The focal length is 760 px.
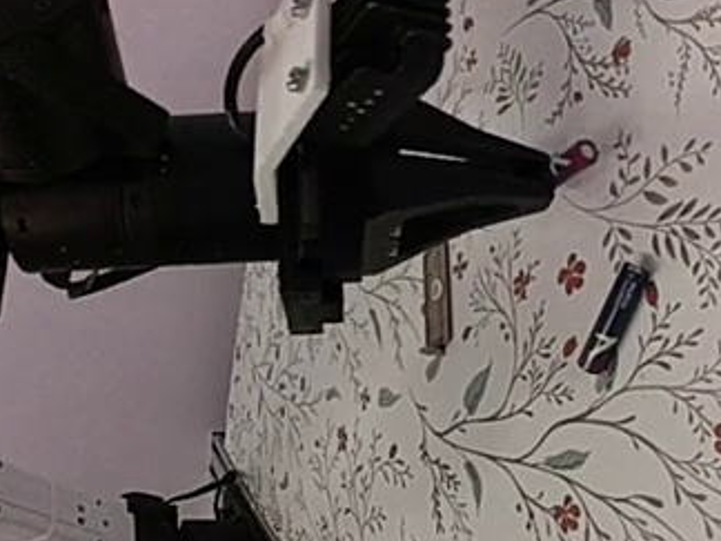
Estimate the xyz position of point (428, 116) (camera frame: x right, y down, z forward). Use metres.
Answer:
(0.023, -0.055, 0.269)

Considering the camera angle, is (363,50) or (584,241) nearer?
(363,50)

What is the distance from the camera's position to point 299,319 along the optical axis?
0.895 ft

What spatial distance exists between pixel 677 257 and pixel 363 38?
5.20 inches

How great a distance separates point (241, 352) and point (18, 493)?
1.060 feet

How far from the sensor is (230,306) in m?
0.882

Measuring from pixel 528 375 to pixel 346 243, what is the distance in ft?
0.377

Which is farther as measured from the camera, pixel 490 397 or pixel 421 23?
pixel 490 397

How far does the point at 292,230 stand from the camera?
249 millimetres

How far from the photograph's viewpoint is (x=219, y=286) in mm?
873

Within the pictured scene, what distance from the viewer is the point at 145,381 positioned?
861 mm

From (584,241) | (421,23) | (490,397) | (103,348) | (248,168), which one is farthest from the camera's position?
(103,348)

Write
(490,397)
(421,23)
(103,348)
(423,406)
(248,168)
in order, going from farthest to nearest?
(103,348)
(423,406)
(490,397)
(248,168)
(421,23)

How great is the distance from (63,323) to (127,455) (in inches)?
6.94

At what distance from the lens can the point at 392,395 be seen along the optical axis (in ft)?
1.439

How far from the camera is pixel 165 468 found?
88.6 centimetres

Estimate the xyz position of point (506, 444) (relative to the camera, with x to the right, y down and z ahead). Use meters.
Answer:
(0.064, 0.076, 0.324)

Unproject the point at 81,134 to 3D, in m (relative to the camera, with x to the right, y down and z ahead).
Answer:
(-0.090, -0.044, 0.233)

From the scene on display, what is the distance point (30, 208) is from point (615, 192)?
217 mm

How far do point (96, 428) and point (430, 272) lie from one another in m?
0.588

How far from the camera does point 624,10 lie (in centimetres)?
28.7

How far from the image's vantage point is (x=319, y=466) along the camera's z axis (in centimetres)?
54.3

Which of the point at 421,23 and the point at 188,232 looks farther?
the point at 188,232
